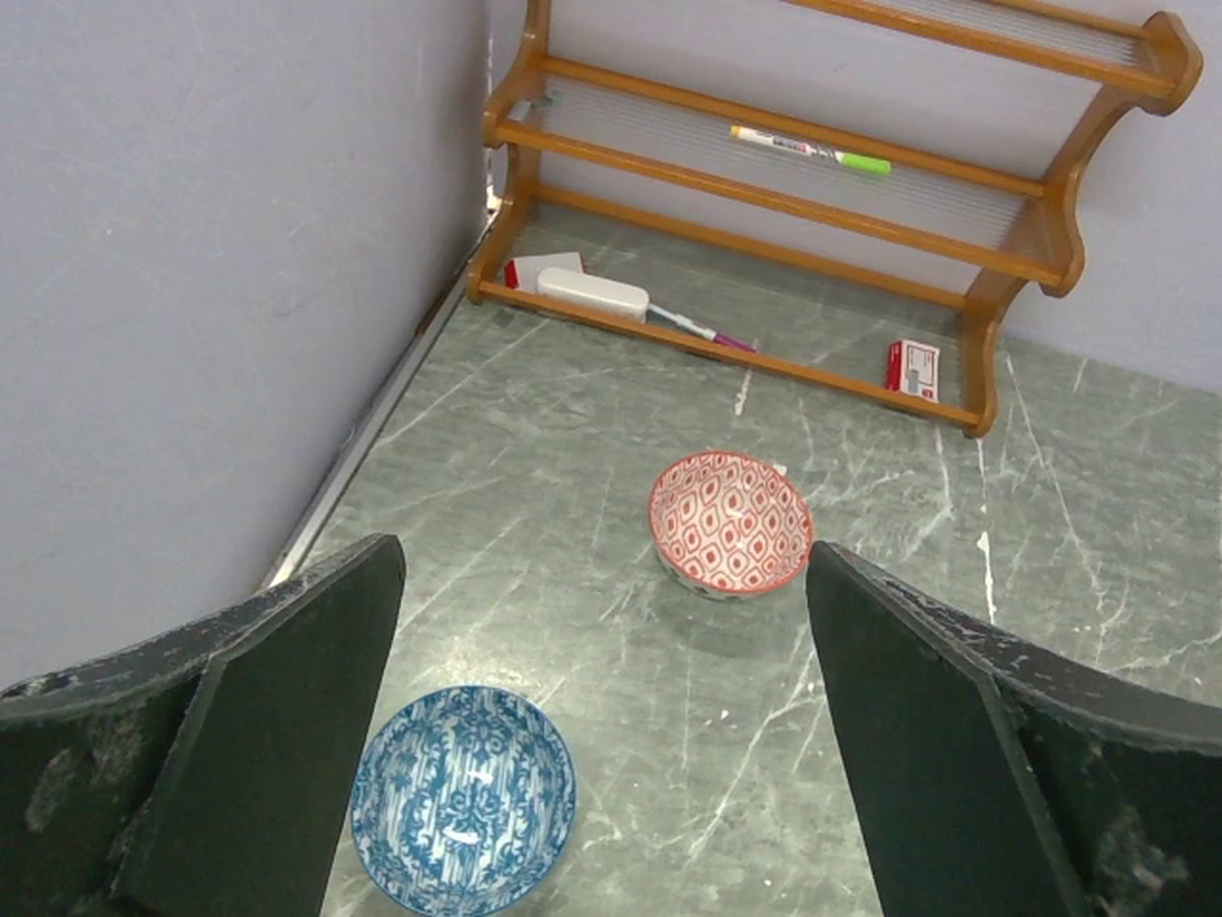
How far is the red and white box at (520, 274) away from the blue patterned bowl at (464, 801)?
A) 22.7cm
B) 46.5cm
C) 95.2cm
B)
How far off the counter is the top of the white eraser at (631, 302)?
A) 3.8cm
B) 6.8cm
A)
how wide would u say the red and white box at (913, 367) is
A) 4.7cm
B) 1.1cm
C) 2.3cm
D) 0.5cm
A)
